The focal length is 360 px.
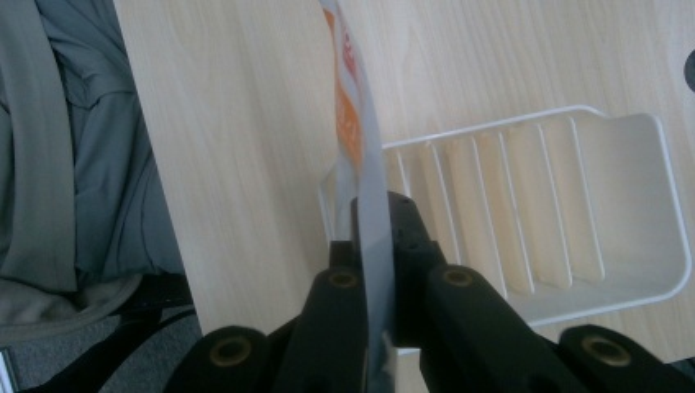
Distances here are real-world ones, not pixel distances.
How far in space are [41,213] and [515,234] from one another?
44.5cm

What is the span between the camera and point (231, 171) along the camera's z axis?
33.0 centimetres

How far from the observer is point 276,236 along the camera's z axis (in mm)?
331

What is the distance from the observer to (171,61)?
32.8cm

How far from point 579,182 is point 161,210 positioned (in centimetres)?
40.2

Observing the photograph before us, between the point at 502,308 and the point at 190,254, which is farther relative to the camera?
the point at 190,254

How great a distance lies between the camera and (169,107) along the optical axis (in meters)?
0.329

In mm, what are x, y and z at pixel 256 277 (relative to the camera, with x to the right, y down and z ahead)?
(-84, 76, 330)

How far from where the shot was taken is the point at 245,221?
0.331 m

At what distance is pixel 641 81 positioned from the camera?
1.065 feet

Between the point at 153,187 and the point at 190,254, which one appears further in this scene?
the point at 153,187

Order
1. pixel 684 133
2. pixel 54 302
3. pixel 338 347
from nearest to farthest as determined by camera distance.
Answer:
pixel 338 347 → pixel 684 133 → pixel 54 302

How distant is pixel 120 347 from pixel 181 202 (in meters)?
0.305

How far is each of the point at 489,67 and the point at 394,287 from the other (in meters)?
0.305

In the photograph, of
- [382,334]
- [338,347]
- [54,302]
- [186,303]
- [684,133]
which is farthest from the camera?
[186,303]

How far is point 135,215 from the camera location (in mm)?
396

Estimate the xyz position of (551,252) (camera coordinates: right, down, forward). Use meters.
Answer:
(0.164, 0.046, 0.283)

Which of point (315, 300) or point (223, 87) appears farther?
point (223, 87)

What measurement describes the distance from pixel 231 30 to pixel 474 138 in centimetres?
23.9

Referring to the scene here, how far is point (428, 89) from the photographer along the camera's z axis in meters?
0.327

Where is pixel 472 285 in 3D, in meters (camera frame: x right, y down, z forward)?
(0.025, 0.018, 0.070)

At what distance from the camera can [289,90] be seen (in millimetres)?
328
